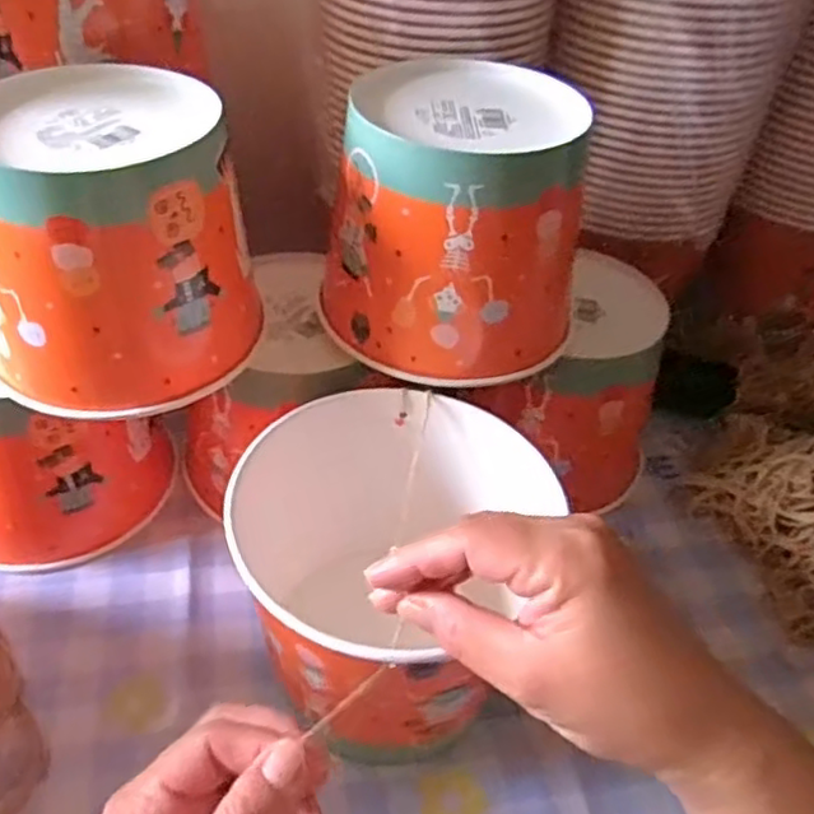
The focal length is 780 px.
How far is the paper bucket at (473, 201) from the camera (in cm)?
46.4
